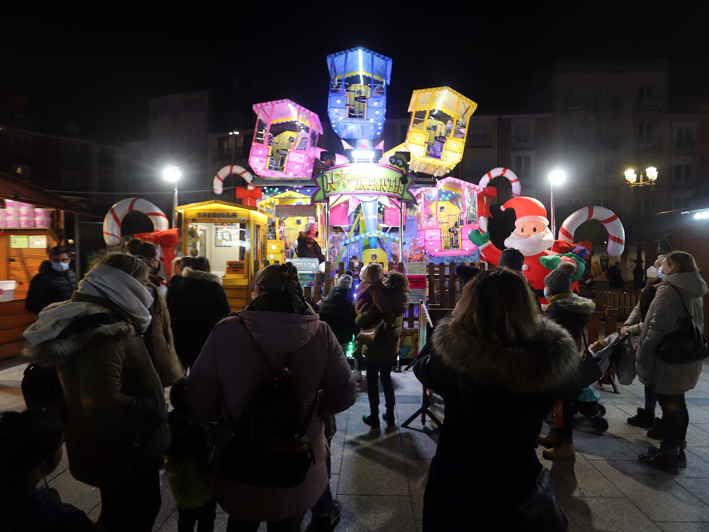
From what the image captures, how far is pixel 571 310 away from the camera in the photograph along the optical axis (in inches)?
154

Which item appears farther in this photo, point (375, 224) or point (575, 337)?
point (375, 224)

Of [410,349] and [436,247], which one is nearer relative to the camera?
[410,349]

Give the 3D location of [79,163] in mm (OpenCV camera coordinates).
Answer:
(-24709, -9203, 35105)

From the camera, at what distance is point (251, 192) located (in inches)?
559

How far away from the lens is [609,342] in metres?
4.82

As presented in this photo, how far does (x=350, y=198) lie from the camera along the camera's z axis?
1319 cm

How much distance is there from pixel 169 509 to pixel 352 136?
11623 millimetres

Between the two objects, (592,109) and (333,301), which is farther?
(592,109)

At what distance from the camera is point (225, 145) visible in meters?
32.9

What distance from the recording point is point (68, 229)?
87.9 feet

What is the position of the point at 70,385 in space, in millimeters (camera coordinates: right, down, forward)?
(-1518, 637, 2088)

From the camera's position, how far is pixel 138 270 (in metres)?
2.49

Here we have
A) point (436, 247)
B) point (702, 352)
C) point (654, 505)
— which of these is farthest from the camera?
point (436, 247)

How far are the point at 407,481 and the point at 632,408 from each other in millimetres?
3882

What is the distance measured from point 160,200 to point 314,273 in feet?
97.7

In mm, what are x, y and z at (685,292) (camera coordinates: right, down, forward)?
(3465, 276, 3850)

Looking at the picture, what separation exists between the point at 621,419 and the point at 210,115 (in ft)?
118

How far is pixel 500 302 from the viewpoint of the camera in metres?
1.77

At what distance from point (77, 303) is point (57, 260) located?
4978 millimetres

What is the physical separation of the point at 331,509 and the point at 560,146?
32124 millimetres

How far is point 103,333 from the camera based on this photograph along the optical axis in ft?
6.64

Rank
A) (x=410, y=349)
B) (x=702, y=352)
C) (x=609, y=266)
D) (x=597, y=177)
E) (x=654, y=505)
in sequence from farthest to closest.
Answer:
(x=597, y=177) → (x=609, y=266) → (x=410, y=349) → (x=702, y=352) → (x=654, y=505)
